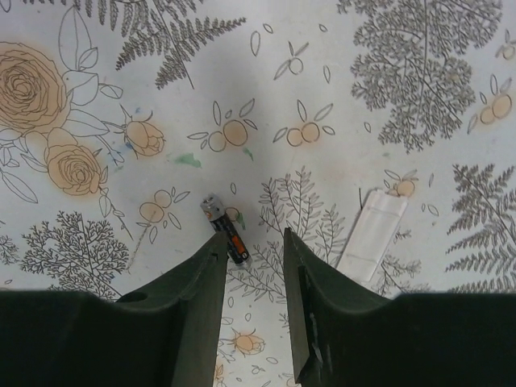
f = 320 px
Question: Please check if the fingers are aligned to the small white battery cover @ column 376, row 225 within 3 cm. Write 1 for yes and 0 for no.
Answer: 0

